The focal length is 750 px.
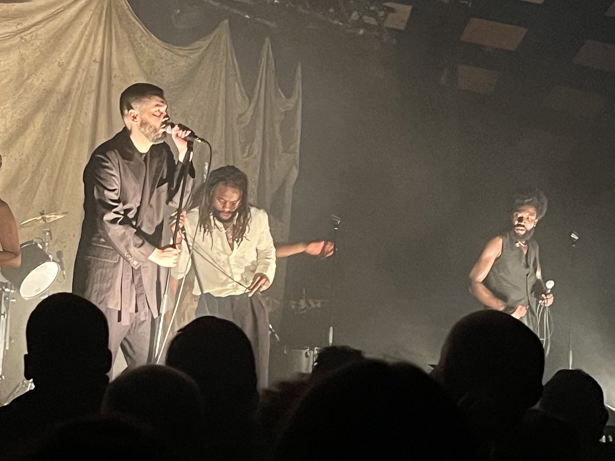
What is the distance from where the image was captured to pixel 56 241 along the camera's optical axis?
7090mm

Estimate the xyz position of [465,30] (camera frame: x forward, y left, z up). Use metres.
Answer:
(9.23, -1.93, 2.46)

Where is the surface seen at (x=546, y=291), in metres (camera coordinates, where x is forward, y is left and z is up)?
(9.30, -2.95, -0.75)

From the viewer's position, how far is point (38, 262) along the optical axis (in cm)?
683

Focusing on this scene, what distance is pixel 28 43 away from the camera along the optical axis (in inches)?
284

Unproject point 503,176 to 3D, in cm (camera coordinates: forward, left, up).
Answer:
(943, -245, 68)

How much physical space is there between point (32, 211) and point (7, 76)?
1.32 metres

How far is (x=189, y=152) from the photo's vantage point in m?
7.81

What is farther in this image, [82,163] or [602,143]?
[602,143]

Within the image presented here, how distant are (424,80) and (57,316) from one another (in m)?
7.71

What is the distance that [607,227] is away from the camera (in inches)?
381

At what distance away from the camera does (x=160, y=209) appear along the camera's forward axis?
300 inches

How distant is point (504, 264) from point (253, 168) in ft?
10.9

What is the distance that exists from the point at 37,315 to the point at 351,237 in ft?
21.7

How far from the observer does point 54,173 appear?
7.20m

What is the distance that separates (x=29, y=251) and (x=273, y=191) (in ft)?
8.86

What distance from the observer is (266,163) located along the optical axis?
8352 mm

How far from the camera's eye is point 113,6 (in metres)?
7.52

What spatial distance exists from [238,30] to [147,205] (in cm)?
226

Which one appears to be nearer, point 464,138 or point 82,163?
point 82,163

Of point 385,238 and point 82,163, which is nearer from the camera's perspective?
point 82,163
